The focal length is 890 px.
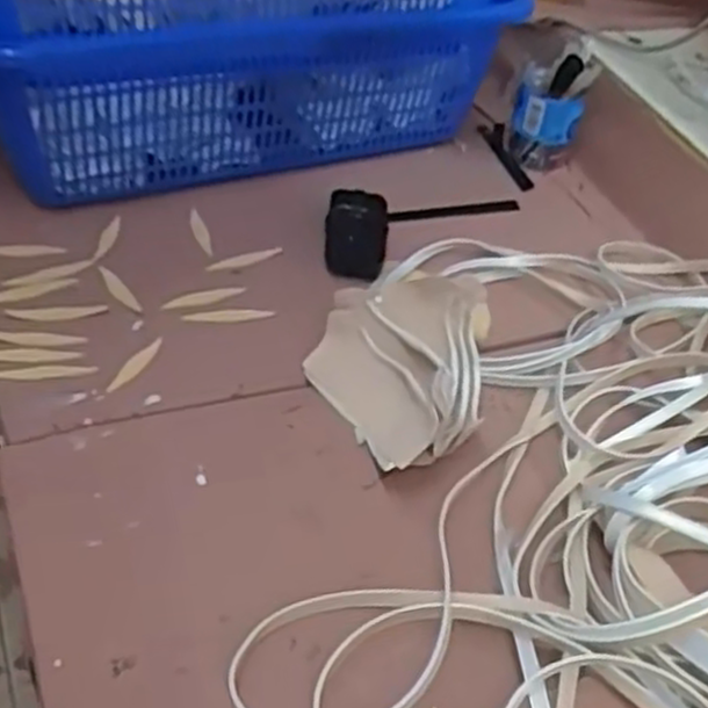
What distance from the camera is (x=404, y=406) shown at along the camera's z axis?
65.1 centimetres

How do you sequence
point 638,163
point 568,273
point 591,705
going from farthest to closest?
1. point 638,163
2. point 568,273
3. point 591,705

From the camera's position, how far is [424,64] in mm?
871

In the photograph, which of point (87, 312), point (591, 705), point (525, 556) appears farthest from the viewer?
point (87, 312)

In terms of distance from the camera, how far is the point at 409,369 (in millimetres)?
649

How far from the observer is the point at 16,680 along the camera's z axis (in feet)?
3.937

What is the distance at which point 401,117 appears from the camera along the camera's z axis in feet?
3.021

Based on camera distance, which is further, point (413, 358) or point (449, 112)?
point (449, 112)

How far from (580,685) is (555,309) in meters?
0.370

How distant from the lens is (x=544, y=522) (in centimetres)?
56.5

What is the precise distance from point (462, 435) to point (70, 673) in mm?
289

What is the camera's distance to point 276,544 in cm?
57.3

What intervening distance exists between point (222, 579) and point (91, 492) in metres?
0.108

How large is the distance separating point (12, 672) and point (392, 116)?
2.831 feet

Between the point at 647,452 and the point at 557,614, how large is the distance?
0.577ft

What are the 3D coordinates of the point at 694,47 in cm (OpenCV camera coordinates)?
(37.4, -33.5, 96.1)

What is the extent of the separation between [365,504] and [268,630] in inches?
4.66

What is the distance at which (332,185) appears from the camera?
2.887ft

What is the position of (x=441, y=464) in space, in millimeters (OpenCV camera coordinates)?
(63, 78, 620)

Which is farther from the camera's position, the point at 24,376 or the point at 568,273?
the point at 568,273

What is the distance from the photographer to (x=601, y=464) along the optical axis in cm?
62.1

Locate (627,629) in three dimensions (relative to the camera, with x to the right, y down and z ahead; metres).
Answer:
(0.149, 0.150, 0.461)

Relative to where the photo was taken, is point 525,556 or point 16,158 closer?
point 525,556
